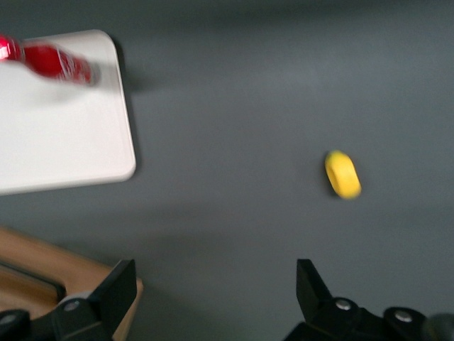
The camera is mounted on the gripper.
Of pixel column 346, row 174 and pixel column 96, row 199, pixel column 346, row 174 is higher.
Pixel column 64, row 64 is 9.4 cm above the table.
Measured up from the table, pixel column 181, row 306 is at 0.0 cm.
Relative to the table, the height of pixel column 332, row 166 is 4.3 cm.
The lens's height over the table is 52.2 cm.
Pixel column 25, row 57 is 13.7 cm above the table.
